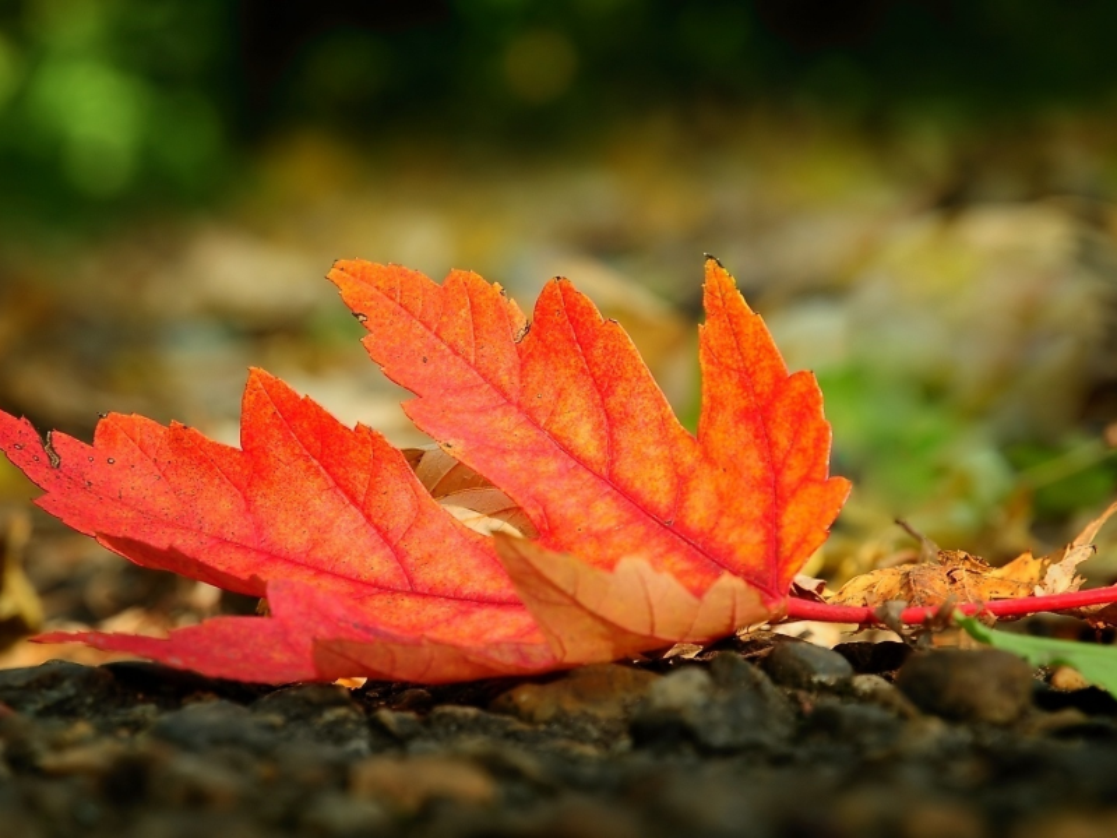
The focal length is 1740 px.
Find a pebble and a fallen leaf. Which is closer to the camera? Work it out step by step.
Pebble: at (715, 708), depth ~ 17.5 cm
Fallen leaf: at (610, 423), depth ~ 19.9 cm
Comparison: 17.5 < 19.9
Answer: pebble
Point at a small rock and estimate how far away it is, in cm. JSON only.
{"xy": [578, 694], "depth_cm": 18.7}
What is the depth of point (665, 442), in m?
0.198
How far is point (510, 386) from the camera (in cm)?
20.0
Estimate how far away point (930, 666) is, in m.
0.178
